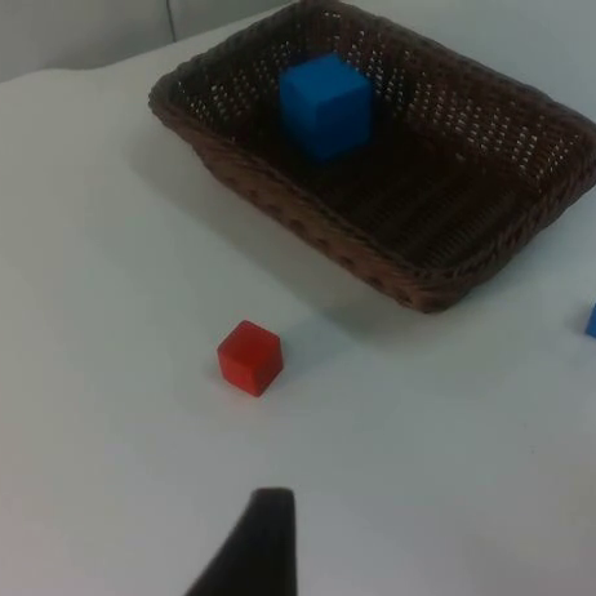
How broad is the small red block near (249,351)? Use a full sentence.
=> Edge to edge, the small red block near (249,351) spans 38 millimetres.
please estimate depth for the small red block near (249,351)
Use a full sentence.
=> The small red block near (249,351) has a depth from the camera of 466 millimetres.
